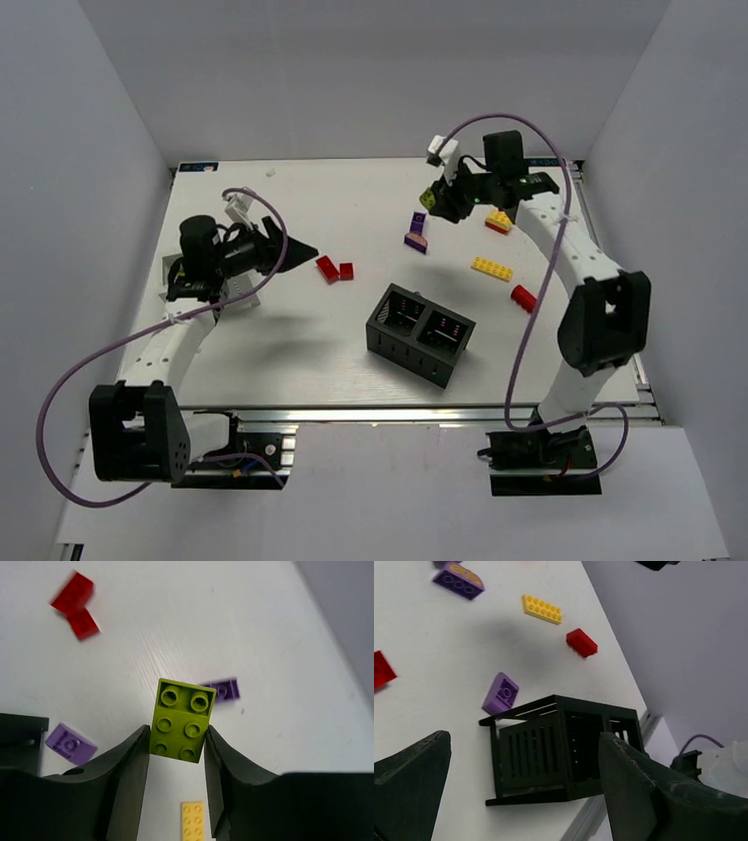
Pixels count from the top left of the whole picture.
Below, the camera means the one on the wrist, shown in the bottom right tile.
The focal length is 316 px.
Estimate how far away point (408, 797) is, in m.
0.10
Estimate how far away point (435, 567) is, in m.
0.42
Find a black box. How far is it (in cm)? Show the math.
Position in the image: (556, 748)
Edges: (558, 696), (566, 801)
Size in the image = sqrt((566 - 558)^2 + (801 - 696)^2) = 105 px
Real size: about 10.5 cm
Distance = focal length * real size / size in the image = 316 * 10.5 / 105 = 31.6 cm
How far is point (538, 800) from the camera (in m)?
0.33
